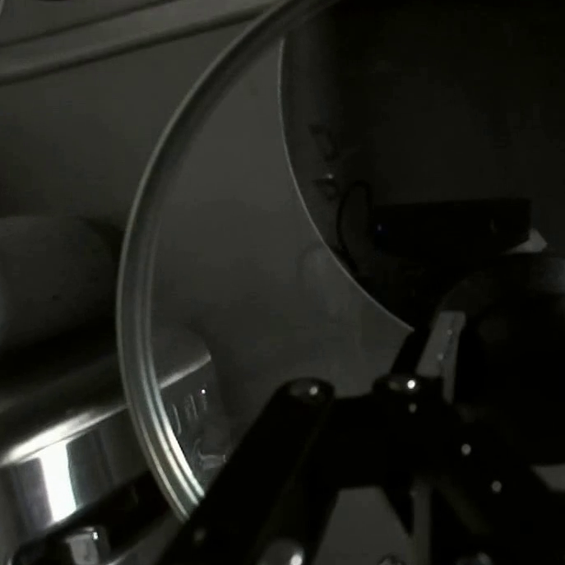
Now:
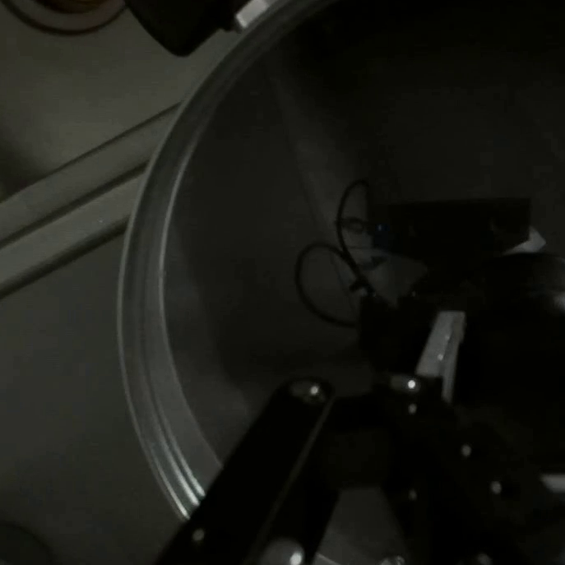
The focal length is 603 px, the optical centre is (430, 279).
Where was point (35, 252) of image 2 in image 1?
[203, 11]
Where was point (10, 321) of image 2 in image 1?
[167, 64]
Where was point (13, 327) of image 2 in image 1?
[168, 69]
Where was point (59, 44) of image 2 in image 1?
out of view
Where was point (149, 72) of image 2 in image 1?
out of view
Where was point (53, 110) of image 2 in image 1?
out of view
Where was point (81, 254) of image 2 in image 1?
[236, 24]
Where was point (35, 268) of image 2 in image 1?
[199, 25]
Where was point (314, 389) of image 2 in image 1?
on the gripper
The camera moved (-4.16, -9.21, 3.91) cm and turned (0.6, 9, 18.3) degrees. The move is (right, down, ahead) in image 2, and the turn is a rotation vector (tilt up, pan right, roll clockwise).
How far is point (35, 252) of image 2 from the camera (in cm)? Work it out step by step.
In image 1: (203, 11)
Lens distortion: small
Without the rotation = (203, 11) rotated by (-0.6, -9, -18.3) degrees = (9, 103)
Shift in y = 103 − 252 = -149 px
Pixels from centre = 103 − 279 = -176 px
Depth = (focal length × move down − pixels from centre × move ahead) / shift = (603 × (-9.21) − (-176) × 3.91) / (-149) = (-5553.63 − (-688.16)) / (-149) = -4865.47 / (-149) = 32.7 cm
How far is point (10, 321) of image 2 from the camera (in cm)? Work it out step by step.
In image 1: (167, 64)
Lens distortion: small
Without the rotation = (167, 64) rotated by (-0.6, -9, -18.3) degrees = (-13, 169)
Shift in y = 169 − 321 = -152 px
Pixels from centre = 169 − 279 = -110 px
Depth = (focal length × move down − pixels from centre × move ahead) / shift = (603 × (-9.21) − (-110) × 3.91) / (-152) = (-5553.63 − (-430.1)) / (-152) = -5123.53 / (-152) = 33.7 cm
